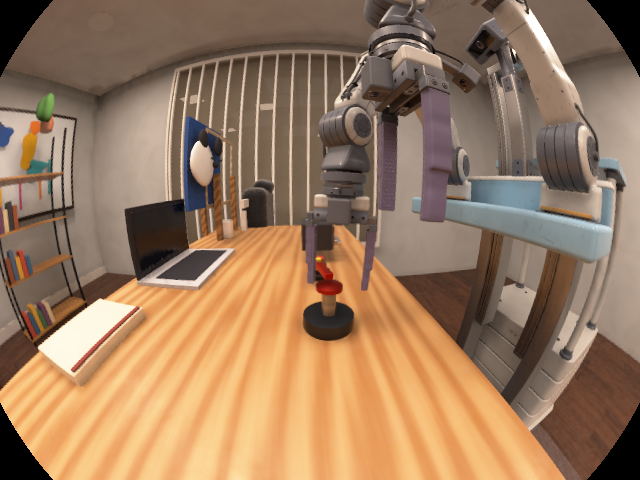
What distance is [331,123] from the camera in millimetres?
276

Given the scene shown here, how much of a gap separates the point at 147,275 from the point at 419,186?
2.438 meters

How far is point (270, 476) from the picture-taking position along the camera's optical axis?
11.7 centimetres

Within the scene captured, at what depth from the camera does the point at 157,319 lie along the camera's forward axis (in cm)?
35.6

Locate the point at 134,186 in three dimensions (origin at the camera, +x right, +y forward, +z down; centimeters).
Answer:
(-225.5, 189.2, -65.0)

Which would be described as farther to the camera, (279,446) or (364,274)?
(364,274)

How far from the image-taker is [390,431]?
171 millimetres

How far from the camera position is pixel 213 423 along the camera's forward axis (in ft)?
0.561

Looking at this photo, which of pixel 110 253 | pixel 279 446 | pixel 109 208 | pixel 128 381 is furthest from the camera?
pixel 110 253

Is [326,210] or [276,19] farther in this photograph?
[276,19]

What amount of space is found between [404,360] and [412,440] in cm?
14.4

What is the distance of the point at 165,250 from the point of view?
0.643m

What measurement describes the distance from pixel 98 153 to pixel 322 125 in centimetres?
354.0

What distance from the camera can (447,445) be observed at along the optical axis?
0.133m

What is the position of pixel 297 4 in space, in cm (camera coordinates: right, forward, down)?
(-19.3, 105.0, -202.0)

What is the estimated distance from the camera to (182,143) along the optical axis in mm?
1726

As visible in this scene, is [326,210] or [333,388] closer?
[333,388]

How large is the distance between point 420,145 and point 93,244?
4515mm

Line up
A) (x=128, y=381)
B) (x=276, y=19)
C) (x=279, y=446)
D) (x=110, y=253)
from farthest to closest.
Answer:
1. (x=110, y=253)
2. (x=276, y=19)
3. (x=128, y=381)
4. (x=279, y=446)

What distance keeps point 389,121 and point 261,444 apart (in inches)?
15.25

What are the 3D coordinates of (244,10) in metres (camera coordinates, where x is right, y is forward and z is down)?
(-0.664, 1.037, -2.018)

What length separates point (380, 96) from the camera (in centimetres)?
16.5

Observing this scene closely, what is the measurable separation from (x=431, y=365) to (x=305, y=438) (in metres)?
0.217
